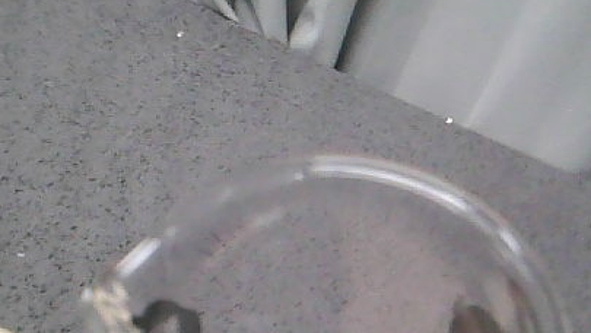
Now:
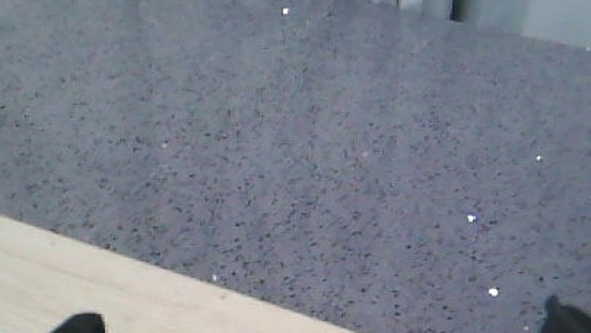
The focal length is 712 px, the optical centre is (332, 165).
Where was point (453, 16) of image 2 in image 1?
[336, 66]
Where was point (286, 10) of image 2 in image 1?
[180, 34]
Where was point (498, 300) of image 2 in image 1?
out of view
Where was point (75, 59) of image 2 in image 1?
out of view
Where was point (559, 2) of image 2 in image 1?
[432, 69]
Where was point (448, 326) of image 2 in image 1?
out of view
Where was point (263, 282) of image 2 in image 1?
out of view
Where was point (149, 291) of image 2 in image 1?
out of view
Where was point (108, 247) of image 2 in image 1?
out of view
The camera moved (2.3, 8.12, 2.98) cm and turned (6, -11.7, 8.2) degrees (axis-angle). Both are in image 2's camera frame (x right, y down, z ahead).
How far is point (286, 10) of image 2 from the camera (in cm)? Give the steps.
Same point in image 1: (180, 34)
Lens distortion: small
Without the rotation = (180, 34) rotated by (-6, 11.7, -8.2) degrees = (317, 124)
Disparity in y = 124 - 10 = 114 px
Pixels from centre = 124 - 165 = -41 px
Depth = (focal length * move down - pixels from centre * move ahead) / disparity = (712 * 8.12 - (-41) * 2.98) / 114 = (5781.44 - (-122.18)) / 114 = 5903.62 / 114 = 51.8 cm
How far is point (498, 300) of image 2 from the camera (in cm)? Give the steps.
Same point in image 1: out of view, so can't triangulate
Depth ≈ 30.4 cm
